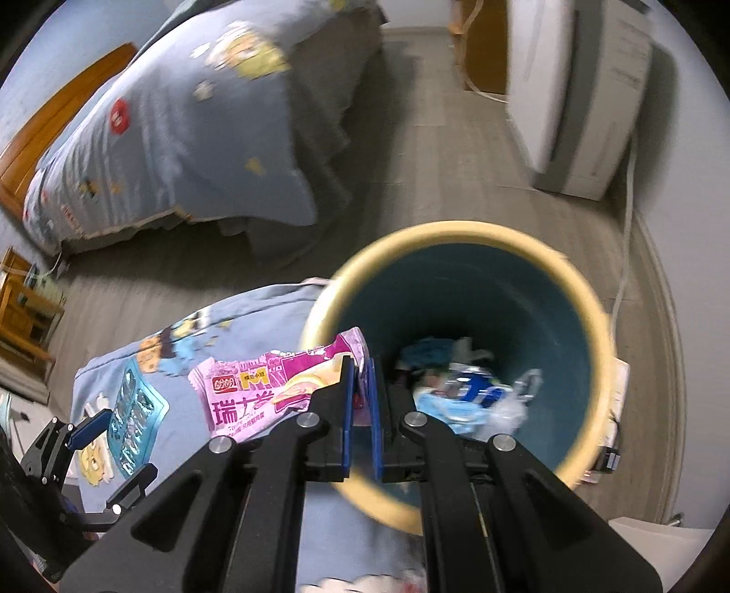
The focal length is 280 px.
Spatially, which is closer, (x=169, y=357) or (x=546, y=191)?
(x=169, y=357)

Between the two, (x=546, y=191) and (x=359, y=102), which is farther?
(x=359, y=102)

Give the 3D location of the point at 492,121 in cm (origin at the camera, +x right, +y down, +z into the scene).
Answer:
(44.7, -60.3, 73.5)

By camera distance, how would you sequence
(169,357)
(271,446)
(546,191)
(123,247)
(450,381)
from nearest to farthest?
(271,446), (169,357), (450,381), (546,191), (123,247)

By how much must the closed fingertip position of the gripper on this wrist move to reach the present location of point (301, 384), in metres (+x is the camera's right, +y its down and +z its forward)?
(-0.030, 0.006, 0.003)

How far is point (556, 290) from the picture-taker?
0.684ft

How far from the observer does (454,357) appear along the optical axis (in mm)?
375

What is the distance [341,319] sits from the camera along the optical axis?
23.1 cm

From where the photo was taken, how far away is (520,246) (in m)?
0.218

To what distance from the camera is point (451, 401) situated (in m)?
0.308

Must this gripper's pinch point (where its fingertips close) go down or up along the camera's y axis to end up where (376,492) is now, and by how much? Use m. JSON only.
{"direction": "down", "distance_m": 0.095}

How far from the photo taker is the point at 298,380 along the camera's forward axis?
135mm

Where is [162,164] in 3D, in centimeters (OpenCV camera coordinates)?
(-33.4, -22.6, 34.3)

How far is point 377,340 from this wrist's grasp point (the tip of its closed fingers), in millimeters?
184

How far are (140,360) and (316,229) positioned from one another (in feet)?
1.371

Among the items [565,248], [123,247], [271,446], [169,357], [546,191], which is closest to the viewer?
[271,446]

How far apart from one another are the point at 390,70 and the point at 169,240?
1.293m

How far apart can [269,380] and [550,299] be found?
0.244 m

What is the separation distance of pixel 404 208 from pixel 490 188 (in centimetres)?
22.9

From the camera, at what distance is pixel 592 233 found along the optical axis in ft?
1.596

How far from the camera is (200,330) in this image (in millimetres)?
270

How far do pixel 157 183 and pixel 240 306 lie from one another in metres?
0.350

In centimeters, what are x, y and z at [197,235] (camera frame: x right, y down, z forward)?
(-48.6, -18.9, 71.6)

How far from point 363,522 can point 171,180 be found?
1.724ft

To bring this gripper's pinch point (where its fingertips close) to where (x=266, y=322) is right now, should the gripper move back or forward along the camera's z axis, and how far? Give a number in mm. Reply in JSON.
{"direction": "forward", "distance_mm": 128}

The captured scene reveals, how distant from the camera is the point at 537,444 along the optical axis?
0.206m

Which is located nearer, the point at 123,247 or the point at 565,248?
the point at 565,248
